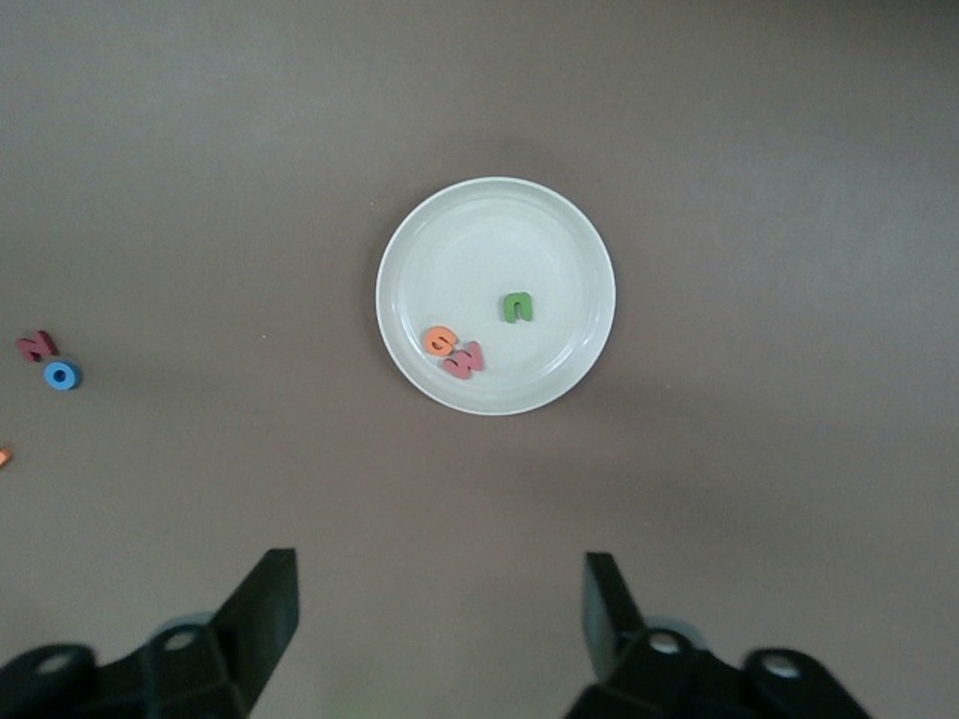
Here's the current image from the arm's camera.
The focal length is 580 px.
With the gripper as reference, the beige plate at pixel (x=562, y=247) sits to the right.
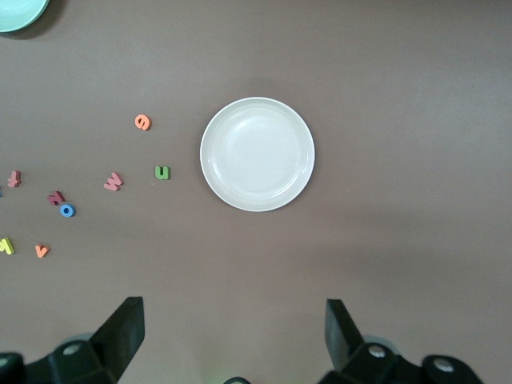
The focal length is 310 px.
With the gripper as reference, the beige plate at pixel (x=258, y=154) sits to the right.
